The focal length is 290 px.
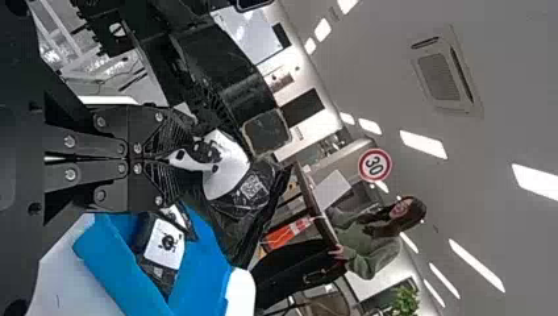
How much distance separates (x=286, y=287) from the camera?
78.75 inches

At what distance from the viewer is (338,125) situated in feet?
23.71

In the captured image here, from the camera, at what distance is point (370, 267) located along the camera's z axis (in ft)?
6.86

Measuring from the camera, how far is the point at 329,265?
1.96 metres

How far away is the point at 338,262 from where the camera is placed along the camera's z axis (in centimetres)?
194.6

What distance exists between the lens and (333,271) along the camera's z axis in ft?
6.41

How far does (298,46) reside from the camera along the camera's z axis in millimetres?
6949
